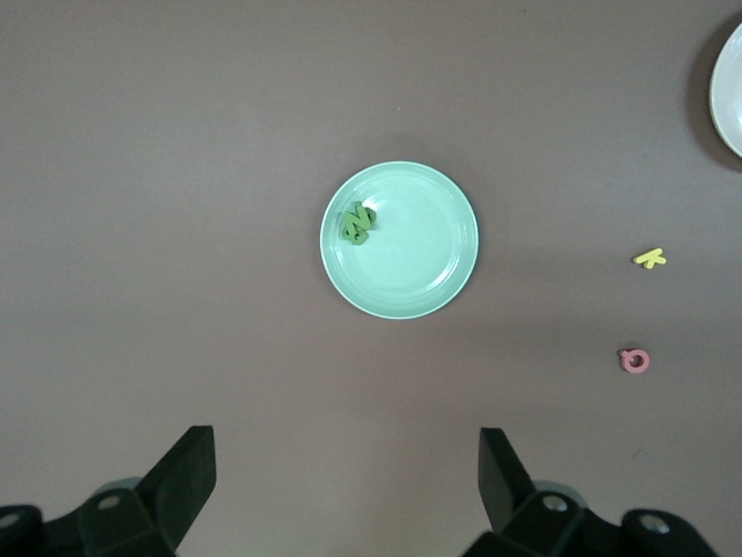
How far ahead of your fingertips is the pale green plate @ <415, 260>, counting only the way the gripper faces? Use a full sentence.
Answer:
Depth-wise, along the approach, the pale green plate @ <415, 260> lies in front of the fingers by 43.5 cm.
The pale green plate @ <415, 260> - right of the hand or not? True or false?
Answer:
true
